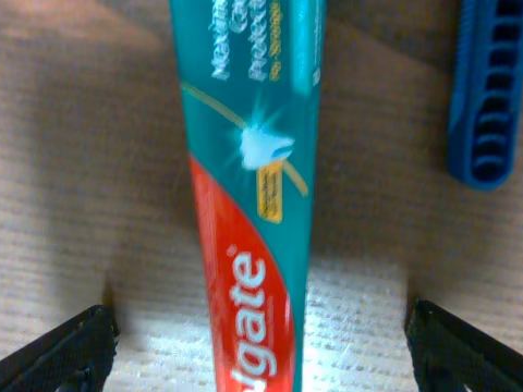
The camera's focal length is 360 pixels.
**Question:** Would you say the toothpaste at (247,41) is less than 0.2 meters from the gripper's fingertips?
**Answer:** yes

